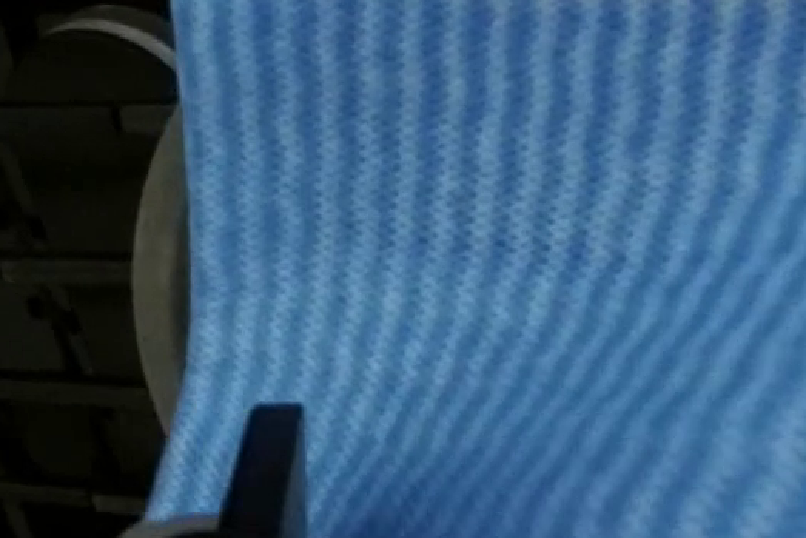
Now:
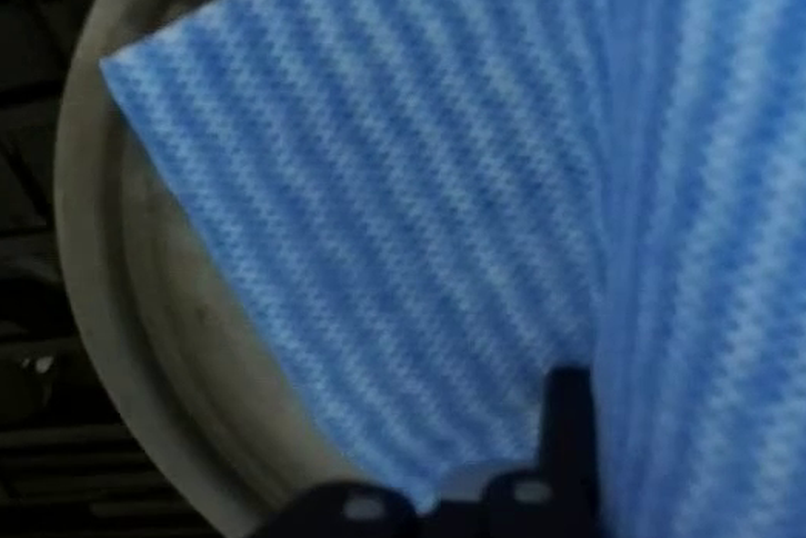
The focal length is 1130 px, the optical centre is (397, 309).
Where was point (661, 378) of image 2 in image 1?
moved
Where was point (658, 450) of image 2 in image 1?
moved
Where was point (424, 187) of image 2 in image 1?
out of view
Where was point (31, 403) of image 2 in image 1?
out of view
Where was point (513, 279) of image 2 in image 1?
out of view
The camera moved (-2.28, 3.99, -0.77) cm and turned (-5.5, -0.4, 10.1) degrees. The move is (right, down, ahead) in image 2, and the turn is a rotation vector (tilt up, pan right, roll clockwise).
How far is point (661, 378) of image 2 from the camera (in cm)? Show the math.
Same point in image 1: it moved, so can't triangulate
Depth by eye: about 13.0 cm
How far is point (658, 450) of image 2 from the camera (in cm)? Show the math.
Same point in image 1: it moved, so can't triangulate
Depth by eye: about 12.8 cm
